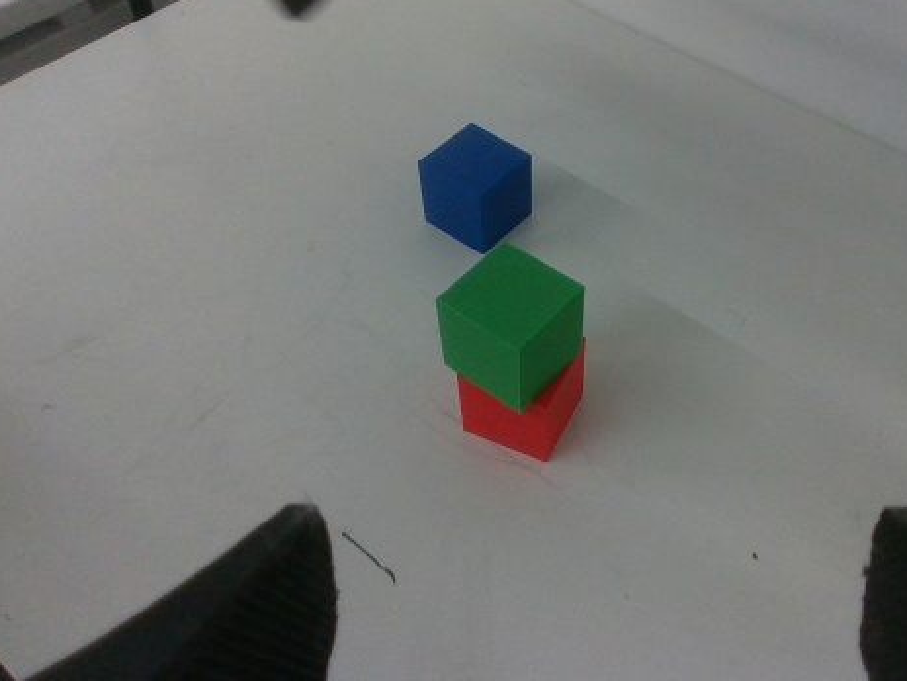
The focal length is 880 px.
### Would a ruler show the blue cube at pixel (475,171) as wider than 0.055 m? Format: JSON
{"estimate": true}

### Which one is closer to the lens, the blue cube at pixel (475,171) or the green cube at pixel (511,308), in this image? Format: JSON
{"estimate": "green cube"}

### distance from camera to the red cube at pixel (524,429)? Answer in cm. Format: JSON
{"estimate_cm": 46.1}

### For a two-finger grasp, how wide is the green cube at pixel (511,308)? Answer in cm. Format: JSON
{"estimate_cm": 7.1}

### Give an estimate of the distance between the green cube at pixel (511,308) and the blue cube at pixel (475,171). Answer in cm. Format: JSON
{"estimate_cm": 15.0}

